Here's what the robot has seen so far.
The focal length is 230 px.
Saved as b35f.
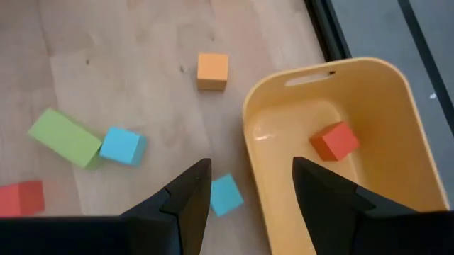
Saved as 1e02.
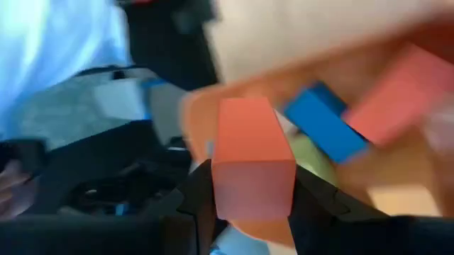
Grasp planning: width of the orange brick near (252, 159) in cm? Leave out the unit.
2.8
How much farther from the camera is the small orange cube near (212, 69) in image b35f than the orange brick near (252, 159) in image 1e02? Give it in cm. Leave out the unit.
14.7
